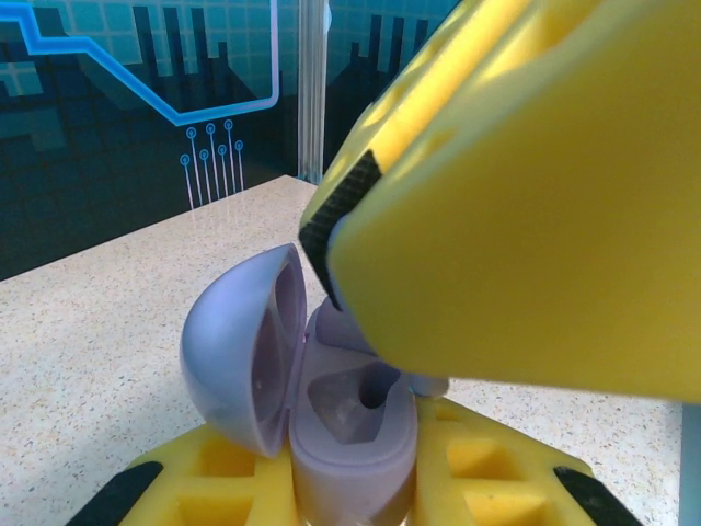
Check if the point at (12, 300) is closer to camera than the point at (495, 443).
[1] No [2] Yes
1
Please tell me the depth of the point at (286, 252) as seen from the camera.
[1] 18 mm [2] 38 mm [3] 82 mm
3
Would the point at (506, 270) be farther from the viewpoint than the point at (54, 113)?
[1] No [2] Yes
1
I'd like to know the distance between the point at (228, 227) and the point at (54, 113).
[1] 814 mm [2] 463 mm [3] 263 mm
3
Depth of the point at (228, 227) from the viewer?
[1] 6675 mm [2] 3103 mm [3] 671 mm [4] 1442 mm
3
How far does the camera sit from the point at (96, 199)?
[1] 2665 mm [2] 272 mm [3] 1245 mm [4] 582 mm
4
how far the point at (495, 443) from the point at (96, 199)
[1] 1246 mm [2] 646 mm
2
